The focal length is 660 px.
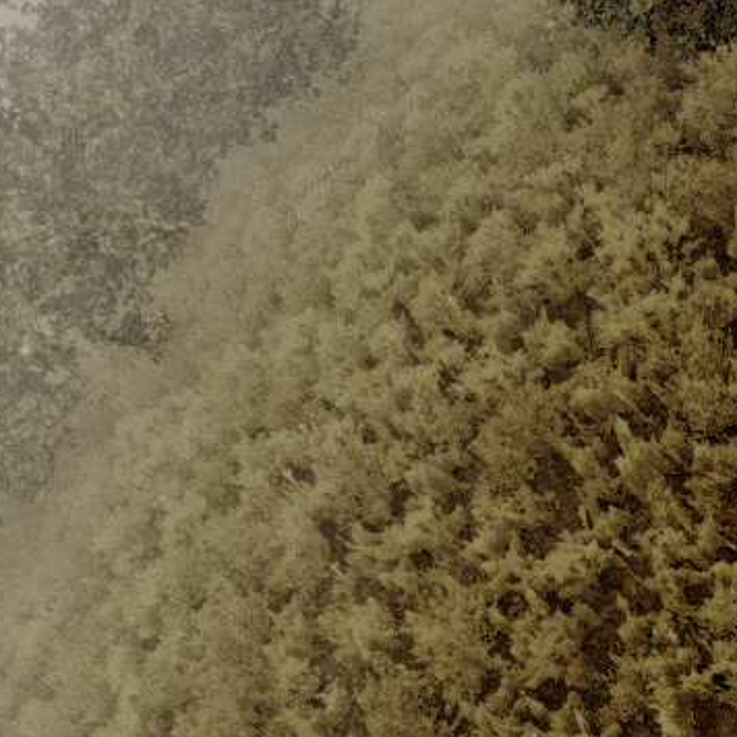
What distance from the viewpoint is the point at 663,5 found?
6226 mm

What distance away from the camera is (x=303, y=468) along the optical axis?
7288 millimetres

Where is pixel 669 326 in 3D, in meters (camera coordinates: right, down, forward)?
(2.24, -0.31, 4.86)

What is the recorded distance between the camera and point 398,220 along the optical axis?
8565mm

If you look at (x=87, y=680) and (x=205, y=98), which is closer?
(x=87, y=680)

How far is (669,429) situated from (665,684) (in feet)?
5.05

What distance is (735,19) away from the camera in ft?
23.3

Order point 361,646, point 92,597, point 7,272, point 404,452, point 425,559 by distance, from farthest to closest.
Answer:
point 7,272, point 92,597, point 404,452, point 425,559, point 361,646

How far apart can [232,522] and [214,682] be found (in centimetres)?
152

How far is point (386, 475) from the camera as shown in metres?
5.89

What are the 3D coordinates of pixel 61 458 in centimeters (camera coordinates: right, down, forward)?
(-493, 147, 1075)

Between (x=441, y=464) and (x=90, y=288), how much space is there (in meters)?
7.34

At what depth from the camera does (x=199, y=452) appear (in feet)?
27.2

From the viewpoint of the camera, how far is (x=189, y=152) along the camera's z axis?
11.8 metres

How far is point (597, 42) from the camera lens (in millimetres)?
8050

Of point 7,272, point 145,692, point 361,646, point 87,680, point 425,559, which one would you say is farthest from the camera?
point 7,272

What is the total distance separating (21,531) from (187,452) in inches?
182

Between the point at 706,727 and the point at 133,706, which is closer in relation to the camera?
the point at 706,727

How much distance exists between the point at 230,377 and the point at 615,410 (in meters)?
5.36

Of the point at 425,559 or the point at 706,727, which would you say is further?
the point at 425,559

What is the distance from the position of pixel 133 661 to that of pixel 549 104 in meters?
7.55

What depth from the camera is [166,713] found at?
6.40m

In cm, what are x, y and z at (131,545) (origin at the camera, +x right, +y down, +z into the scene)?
(-299, 226, 840)
